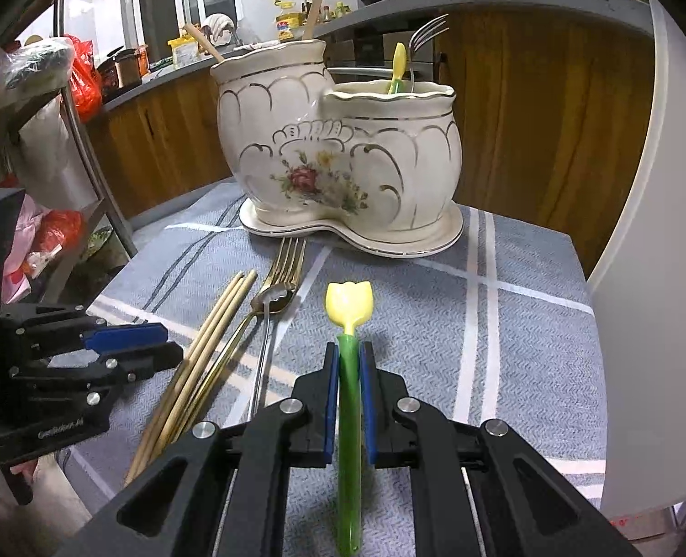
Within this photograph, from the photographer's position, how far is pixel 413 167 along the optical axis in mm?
138

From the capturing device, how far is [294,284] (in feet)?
0.626

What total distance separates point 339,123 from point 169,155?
1501mm

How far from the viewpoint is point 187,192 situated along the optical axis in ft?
4.501

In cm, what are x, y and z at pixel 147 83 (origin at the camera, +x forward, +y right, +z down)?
(86.5, -95.7, -96.2)

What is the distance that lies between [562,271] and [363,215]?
0.558ft

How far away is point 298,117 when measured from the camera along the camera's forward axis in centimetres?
15.0

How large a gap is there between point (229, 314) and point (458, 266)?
0.167 meters

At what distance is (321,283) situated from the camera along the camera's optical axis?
7.77 inches

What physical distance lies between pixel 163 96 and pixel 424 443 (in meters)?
1.592

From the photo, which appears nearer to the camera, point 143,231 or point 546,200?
point 546,200

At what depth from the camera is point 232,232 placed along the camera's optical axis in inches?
9.98

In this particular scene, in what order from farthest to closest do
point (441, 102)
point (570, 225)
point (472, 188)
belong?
point (472, 188) → point (570, 225) → point (441, 102)

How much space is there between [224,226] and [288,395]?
0.193 meters

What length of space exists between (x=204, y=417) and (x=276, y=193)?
6.00 inches

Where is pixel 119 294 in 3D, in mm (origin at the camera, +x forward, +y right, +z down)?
(209, -218, 14)

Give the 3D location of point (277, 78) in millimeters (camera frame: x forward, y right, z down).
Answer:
(135, -40, -121)

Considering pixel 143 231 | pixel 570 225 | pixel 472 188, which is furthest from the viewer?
pixel 143 231

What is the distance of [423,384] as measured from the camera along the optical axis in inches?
5.36

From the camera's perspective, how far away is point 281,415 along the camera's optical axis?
7.5 centimetres

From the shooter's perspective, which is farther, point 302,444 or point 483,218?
point 483,218

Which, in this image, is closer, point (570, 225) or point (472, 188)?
point (570, 225)

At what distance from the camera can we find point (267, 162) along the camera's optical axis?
0.166 meters
